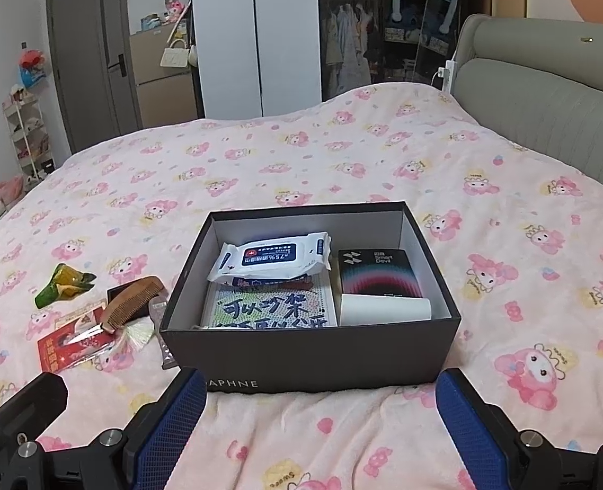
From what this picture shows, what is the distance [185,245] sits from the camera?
588 millimetres

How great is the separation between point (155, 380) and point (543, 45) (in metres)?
1.325

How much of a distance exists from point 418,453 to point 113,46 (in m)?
3.134

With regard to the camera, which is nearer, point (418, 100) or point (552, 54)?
point (552, 54)

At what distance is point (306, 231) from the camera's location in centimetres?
50.0

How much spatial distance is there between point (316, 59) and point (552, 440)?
2156 millimetres

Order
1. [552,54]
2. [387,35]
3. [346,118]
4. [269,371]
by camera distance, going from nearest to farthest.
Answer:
[269,371], [552,54], [346,118], [387,35]

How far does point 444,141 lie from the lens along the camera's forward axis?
30.37 inches

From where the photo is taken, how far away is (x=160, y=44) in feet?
5.801

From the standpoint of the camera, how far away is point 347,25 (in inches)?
68.90

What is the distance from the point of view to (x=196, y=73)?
191.5 cm

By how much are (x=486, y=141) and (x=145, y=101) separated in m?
2.191

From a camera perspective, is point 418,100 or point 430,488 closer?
point 430,488

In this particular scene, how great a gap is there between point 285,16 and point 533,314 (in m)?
2.082

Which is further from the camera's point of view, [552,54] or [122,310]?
[552,54]

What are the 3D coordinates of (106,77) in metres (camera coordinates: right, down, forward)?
(-1.696, -1.499, 2.199)

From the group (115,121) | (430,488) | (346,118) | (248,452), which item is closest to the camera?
(430,488)

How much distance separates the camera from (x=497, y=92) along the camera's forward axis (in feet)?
3.112

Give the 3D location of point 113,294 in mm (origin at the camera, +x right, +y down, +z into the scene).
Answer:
(-317, 75, 479)

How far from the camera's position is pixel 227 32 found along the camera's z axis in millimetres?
1728

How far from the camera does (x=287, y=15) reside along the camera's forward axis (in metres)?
1.681

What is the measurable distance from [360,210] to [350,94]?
0.892m

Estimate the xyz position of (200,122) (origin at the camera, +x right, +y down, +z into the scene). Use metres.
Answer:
(-0.409, -0.501, 1.217)
